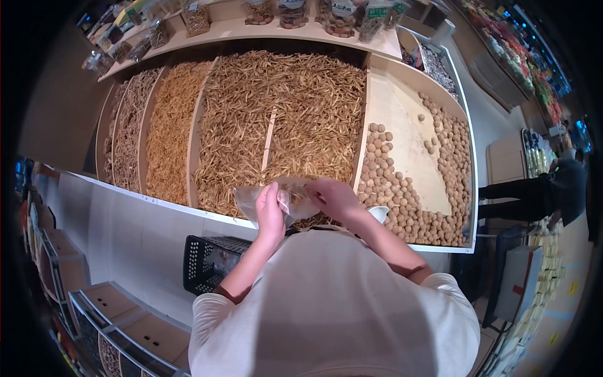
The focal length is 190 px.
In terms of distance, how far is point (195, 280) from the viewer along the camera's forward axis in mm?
1019

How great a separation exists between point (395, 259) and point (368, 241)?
0.077 metres

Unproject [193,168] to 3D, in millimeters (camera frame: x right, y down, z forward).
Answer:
(-433, -107, 628)

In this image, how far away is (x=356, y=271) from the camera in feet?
1.015

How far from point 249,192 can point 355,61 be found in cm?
60.3

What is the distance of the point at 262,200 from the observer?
1.358 feet

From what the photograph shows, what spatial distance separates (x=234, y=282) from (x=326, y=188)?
306 millimetres

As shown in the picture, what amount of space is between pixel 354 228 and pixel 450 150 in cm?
70.9

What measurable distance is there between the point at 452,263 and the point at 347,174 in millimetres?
1774

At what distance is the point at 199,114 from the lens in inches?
22.71

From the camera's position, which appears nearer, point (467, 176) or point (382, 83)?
point (382, 83)

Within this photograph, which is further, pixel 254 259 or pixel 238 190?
pixel 238 190

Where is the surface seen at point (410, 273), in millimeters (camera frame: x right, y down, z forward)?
(239, 179, 382)

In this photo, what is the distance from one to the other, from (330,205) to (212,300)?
331 mm

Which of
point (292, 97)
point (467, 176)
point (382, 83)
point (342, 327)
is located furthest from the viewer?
point (467, 176)

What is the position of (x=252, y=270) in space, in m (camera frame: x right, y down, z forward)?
(-0.127, 0.164, 0.397)

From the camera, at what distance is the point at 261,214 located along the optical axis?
0.407m

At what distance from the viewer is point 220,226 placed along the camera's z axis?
4.688ft

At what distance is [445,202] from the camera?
28.86 inches

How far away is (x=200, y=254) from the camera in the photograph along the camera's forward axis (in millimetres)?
1116

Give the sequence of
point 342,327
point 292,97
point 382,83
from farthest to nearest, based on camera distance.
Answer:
point 382,83
point 292,97
point 342,327

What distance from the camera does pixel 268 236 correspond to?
40.2cm

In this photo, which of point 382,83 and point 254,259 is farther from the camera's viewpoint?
point 382,83
